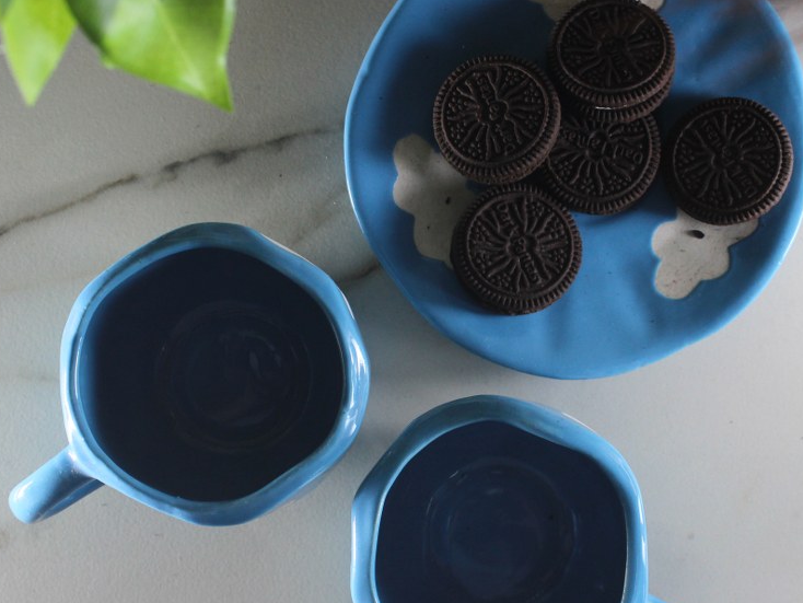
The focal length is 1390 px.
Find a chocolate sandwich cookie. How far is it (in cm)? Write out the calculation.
Position in the image: (728, 161)
Endpoints: (673, 196), (781, 125)
Size in the image = √((781 - 673)² + (196 - 125)²) = 129 px
Actual size ≈ 4.4 cm
Depth = focal length × actual size / size in the image = 1390 × 4.4 / 129 = 47.4 cm
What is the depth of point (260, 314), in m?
0.49
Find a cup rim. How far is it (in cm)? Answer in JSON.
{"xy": [539, 429], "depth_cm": 43.5}
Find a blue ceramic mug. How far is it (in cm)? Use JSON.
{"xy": [507, 554], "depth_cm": 50.3}
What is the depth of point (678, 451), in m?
0.51
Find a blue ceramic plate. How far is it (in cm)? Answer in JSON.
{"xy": [522, 27], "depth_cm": 48.3}
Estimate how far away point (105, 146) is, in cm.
49.8
